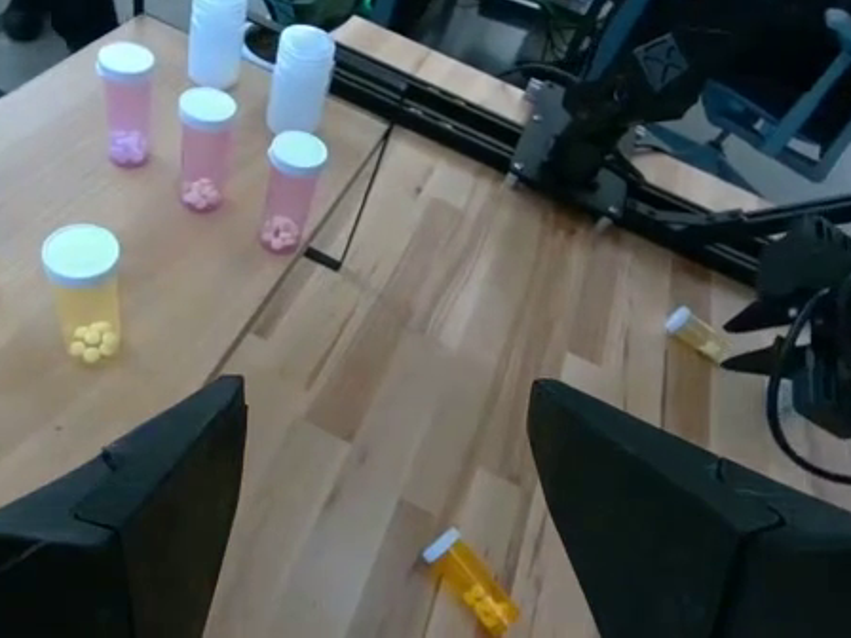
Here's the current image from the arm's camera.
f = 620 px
With only rightward moves allowed in the camera's view, which of the yellow bottle at pixel (x=451, y=559) or the white cap at pixel (x=80, y=251) should be moved to close the gap between them? the white cap
Measured horizontally, which side edge of the photo is a shorter distance from the white cap at pixel (x=80, y=251): right or left? left
If the image's left-right axis were kept as is, which side of the pink medicine bottle at pixel (x=126, y=59) would the yellow bottle at pixel (x=451, y=559) be on: right or left? right
